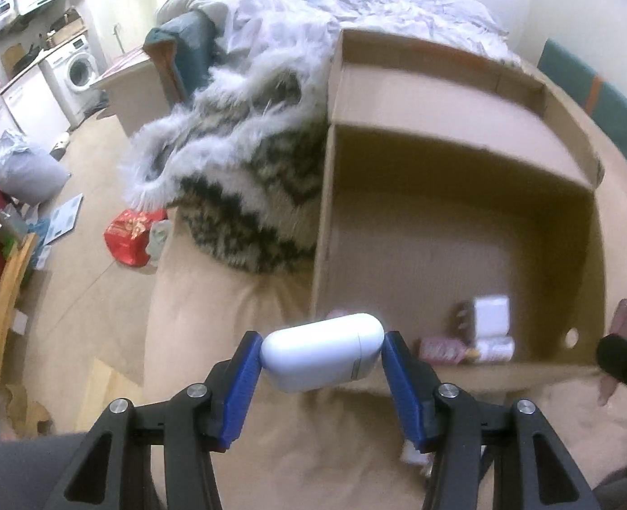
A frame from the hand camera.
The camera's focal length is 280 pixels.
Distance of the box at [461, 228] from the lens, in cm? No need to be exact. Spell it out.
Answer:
Twenty-seven centimetres
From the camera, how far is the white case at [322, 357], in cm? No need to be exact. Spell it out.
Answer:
Eleven centimetres
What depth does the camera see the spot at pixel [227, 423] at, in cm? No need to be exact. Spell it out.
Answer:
Seven centimetres
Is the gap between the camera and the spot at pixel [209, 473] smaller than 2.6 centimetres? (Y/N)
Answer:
N
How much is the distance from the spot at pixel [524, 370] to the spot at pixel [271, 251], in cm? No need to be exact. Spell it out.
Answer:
Twenty-eight centimetres
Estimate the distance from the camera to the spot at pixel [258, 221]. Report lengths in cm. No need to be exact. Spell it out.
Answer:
Twenty-five centimetres
